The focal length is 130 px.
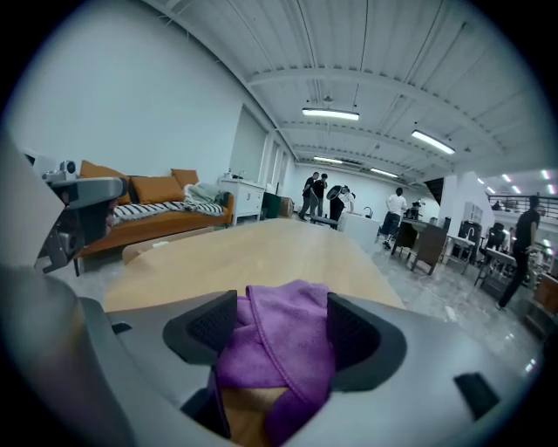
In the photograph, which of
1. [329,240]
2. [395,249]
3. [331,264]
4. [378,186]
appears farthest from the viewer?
[378,186]

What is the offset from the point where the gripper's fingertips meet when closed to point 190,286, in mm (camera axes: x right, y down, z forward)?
(-114, 28, 45)

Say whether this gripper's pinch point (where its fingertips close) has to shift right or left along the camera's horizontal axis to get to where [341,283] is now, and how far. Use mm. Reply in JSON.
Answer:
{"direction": "right", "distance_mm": 126}

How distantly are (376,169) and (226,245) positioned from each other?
5890 mm

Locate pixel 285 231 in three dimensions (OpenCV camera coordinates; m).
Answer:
(0.027, 0.017, 0.554)

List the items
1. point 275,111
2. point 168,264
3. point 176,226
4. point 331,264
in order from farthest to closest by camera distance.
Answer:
1. point 275,111
2. point 176,226
3. point 331,264
4. point 168,264

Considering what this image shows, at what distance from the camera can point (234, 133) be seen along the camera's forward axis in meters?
2.16

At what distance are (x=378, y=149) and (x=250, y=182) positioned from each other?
4.26 metres

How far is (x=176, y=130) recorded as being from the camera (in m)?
1.19

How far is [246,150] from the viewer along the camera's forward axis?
2.88 metres

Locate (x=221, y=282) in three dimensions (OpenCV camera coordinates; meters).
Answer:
(-0.087, 0.082, 0.179)

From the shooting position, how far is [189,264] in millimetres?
199

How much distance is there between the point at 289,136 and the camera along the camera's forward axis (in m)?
4.17

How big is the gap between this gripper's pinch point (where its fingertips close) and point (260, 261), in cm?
16.5

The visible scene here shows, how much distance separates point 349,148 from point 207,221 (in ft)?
16.68

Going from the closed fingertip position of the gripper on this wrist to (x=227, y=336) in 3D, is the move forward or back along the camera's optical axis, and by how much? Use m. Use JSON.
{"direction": "back", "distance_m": 0.031}

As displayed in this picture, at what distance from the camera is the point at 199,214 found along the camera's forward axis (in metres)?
1.23

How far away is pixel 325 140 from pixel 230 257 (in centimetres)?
501.5

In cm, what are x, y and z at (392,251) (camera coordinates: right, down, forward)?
(233.1, 49.4, 218.7)

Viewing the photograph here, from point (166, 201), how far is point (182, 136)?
97.7cm

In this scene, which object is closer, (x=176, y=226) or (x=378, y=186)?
(x=176, y=226)

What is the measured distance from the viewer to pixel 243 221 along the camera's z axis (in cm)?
268.0

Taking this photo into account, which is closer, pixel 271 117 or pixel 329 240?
pixel 329 240

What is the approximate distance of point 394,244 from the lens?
2159 millimetres

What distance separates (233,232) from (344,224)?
9.537 feet

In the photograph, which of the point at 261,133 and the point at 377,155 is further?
the point at 377,155

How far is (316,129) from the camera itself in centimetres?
313.5
